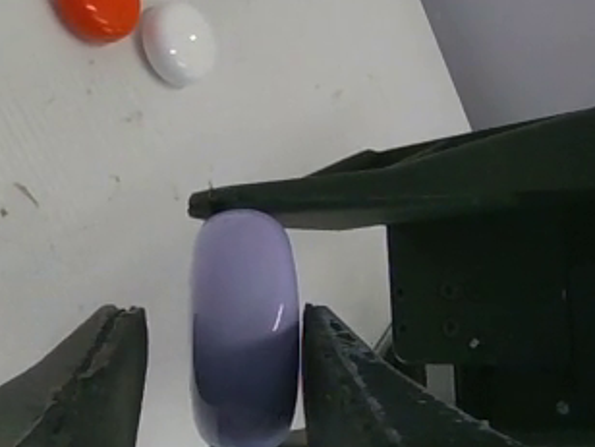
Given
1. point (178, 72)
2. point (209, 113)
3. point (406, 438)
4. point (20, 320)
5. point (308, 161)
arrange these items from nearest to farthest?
point (406, 438), point (20, 320), point (178, 72), point (209, 113), point (308, 161)

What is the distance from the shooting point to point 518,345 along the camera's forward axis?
198 millimetres

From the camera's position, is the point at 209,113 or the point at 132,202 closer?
the point at 132,202

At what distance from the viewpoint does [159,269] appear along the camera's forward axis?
16.04 inches

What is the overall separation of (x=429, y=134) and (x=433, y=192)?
0.541 meters

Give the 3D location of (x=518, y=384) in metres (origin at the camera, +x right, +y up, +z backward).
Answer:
(0.056, -0.041, -0.200)

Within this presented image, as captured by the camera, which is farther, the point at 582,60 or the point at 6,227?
the point at 582,60

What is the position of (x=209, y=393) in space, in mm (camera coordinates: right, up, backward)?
(-17, -32, -140)

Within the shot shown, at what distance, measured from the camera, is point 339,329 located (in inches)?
4.97

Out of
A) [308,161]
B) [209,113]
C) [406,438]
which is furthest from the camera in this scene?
[308,161]

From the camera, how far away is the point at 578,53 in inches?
28.79

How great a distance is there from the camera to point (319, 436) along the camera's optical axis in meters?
0.115

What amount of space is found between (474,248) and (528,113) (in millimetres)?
612

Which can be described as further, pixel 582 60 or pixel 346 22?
pixel 582 60

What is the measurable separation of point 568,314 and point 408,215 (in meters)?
0.050

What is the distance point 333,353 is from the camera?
4.51 inches

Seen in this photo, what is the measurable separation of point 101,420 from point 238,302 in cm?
4.1

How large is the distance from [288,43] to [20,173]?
0.833ft

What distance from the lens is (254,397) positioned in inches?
5.49

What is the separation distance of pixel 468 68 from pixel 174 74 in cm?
43.3

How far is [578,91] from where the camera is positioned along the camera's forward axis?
29.45 inches

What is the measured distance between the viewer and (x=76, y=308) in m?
0.360

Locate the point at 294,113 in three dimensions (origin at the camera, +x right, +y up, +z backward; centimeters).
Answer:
(-0.3, 7.7, -53.2)
